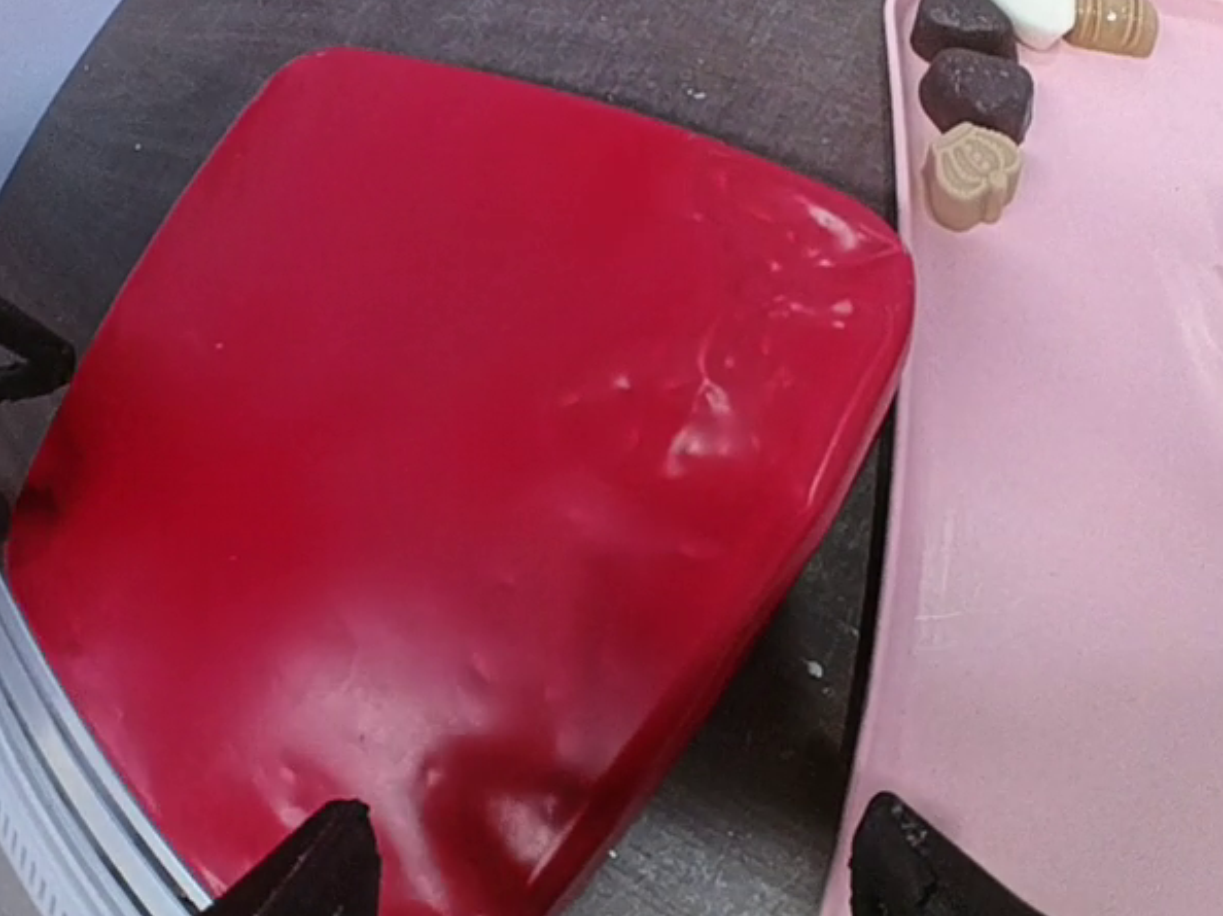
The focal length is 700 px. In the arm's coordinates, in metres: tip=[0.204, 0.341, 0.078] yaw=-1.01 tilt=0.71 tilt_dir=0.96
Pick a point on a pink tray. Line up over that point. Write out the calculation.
Pink tray: at (1057, 698)
Going straight down, the gripper lands at: (622, 830)
Offset right in the image ≈ 0.085 m
Offset up in the image ≈ 0.009 m
Image right, in the arm's axes = (cos(yaw), sin(yaw)) = (cos(-1.01), sin(-1.01)) = (0.532, -0.847)
Image up, in the arm's axes = (-sin(yaw), cos(yaw)) = (0.847, 0.532)
Move = offset right × image right + offset up × image up = 0.085 × (0.532, -0.847) + 0.009 × (0.847, 0.532) = (0.053, -0.067) m
New position = tip + move = (0.204, 0.341) + (0.053, -0.067) = (0.257, 0.274) m
Length of the move = √(0.053² + (-0.067)²) = 0.085 m
Lined up before moving (within 0.02 m)? 0.085 ≥ 0.02, so no
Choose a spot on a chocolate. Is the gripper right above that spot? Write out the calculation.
Chocolate: at (981, 89)
Going straight down, the gripper lands at: (622, 830)
Offset right in the image ≈ 0.090 m
Offset up in the image ≈ 0.163 m
Image right, in the arm's axes = (cos(yaw), sin(yaw)) = (cos(-1.01), sin(-1.01)) = (0.532, -0.847)
Image up, in the arm's axes = (-sin(yaw), cos(yaw)) = (0.847, 0.532)
Move = offset right × image right + offset up × image up = 0.090 × (0.532, -0.847) + 0.163 × (0.847, 0.532) = (0.186, 0.010) m
New position = tip + move = (0.204, 0.341) + (0.186, 0.010) = (0.390, 0.351) m
Length of the move = √(0.186² + 0.010²) = 0.186 m
Lined up (within 0.02 m)? 0.186 ≥ 0.02, so no
